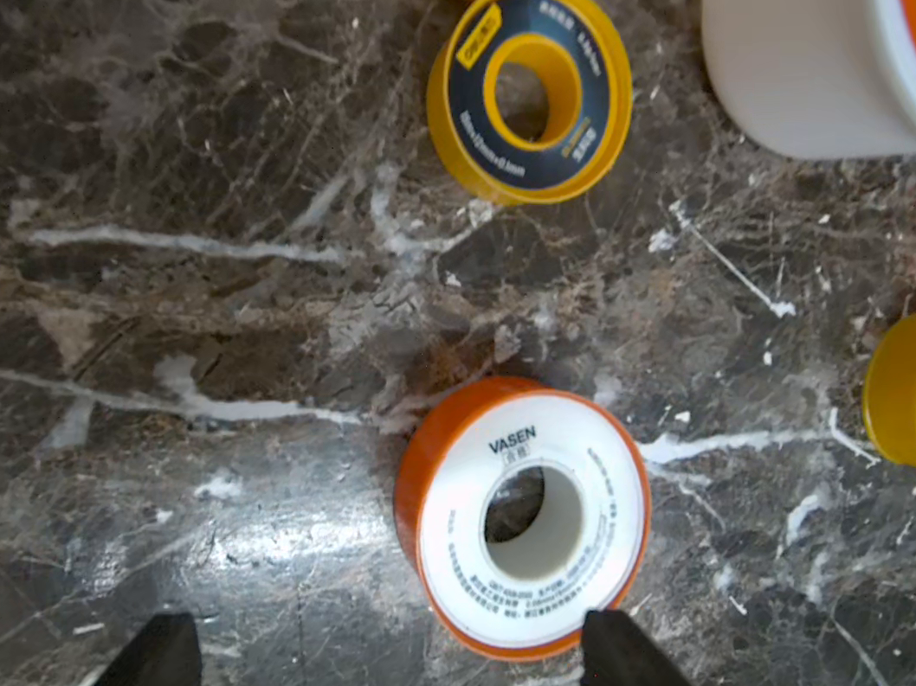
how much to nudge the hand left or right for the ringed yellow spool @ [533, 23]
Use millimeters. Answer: 40 mm right
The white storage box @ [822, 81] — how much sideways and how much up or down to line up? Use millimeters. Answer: 111 mm right, 70 mm up
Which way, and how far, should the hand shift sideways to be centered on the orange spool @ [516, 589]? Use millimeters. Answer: 36 mm right
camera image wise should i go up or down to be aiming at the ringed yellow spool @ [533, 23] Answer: up
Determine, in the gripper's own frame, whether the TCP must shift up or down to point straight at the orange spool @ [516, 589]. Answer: down
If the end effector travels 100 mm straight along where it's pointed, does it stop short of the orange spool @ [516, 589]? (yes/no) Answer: no
